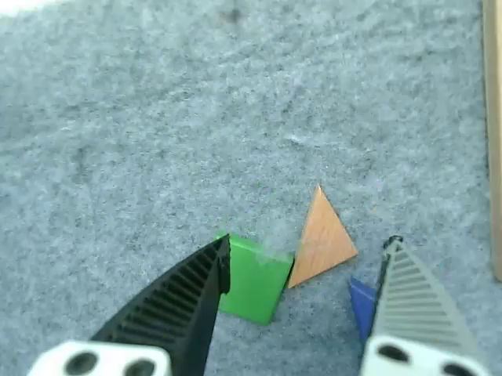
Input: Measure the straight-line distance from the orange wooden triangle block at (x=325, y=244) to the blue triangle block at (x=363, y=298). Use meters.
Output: 0.031
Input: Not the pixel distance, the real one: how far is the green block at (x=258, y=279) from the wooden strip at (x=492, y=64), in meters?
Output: 0.123
